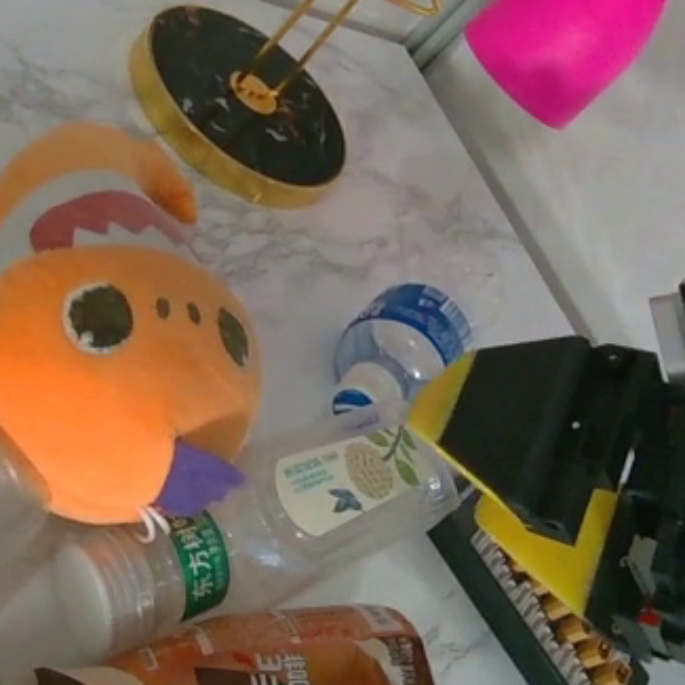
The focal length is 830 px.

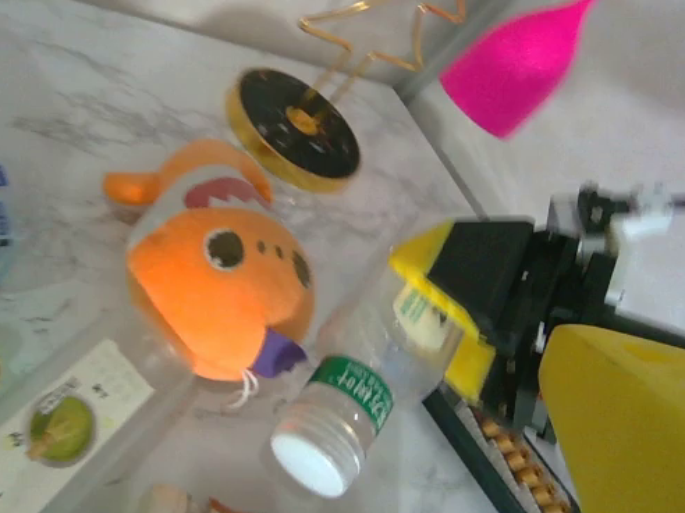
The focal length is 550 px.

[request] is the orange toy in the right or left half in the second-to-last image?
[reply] Left.
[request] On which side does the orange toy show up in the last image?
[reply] Left.
